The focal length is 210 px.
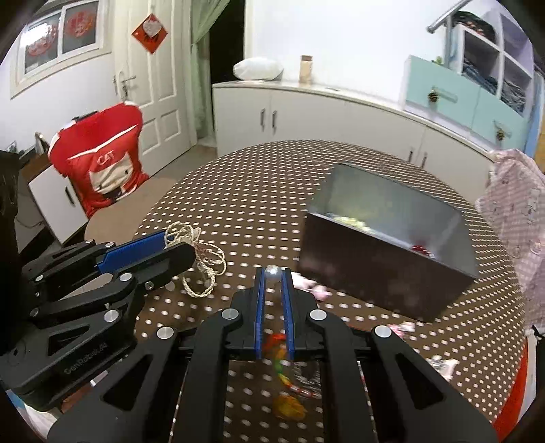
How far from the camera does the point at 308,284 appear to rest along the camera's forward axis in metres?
0.16

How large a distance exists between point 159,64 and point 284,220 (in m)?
2.02

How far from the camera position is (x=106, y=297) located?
0.07 metres

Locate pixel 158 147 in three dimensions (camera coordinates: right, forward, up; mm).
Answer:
(-1064, 1693, 709)

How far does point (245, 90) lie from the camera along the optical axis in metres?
0.97

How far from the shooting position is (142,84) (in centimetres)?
121.0

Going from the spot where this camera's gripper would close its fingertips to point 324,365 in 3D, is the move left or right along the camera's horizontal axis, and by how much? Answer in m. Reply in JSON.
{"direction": "right", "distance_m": 0.017}

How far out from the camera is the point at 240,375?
0.368 ft

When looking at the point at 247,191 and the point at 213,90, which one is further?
the point at 213,90

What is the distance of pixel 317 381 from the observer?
10.9 cm

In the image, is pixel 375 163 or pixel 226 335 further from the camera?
pixel 375 163

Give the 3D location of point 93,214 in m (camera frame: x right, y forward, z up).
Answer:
(-0.756, 0.653, 0.034)

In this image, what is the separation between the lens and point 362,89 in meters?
1.04

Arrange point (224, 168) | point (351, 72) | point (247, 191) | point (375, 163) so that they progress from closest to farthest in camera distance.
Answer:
point (247, 191) < point (224, 168) < point (375, 163) < point (351, 72)

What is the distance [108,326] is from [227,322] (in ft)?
0.16

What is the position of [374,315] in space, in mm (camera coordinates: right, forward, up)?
(84, 146, -76)

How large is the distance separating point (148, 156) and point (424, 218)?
6.520ft

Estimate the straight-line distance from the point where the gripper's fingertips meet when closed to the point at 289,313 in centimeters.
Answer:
4.8

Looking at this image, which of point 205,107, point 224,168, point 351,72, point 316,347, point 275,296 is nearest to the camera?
point 316,347

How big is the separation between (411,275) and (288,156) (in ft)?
0.95

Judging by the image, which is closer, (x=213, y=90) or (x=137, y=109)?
(x=137, y=109)

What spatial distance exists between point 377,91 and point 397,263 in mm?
1337

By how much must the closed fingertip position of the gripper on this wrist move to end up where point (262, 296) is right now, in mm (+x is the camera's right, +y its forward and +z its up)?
(-5, -36, 2)

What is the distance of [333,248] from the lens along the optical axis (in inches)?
5.58

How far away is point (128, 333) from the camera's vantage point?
0.06 metres

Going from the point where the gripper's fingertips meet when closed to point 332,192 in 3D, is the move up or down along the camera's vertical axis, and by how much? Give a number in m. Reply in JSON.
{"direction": "up", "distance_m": 0.069}

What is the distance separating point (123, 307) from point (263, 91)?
1.11 m
